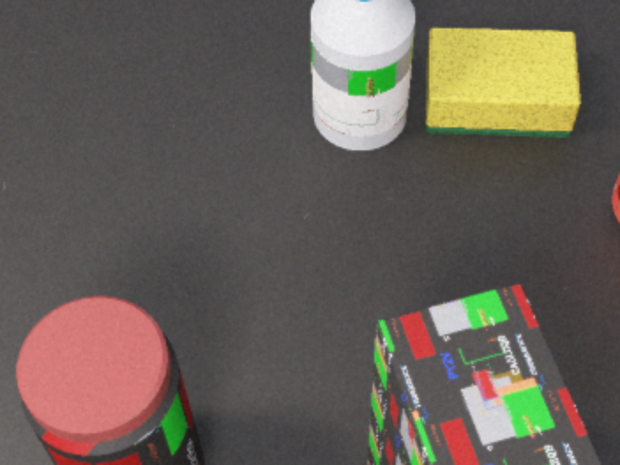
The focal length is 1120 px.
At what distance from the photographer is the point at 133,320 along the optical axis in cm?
50.2

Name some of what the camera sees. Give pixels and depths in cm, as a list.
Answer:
- bottle [361,53]: 65.0 cm
- sponge [502,82]: 71.0 cm

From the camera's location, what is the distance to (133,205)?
2.329ft

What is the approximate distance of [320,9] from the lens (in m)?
0.659

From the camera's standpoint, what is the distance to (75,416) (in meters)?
0.478

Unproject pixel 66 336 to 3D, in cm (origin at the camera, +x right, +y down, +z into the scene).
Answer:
(-10.8, 4.6, 49.8)

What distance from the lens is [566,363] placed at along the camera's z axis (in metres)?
0.646

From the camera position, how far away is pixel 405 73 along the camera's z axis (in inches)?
27.00

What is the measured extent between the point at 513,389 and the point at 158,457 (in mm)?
169

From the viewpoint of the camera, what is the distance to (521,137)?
732 millimetres

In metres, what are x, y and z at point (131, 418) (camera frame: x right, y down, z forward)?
(-0.076, 0.079, 0.479)

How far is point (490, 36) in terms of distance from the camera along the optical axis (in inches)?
28.76
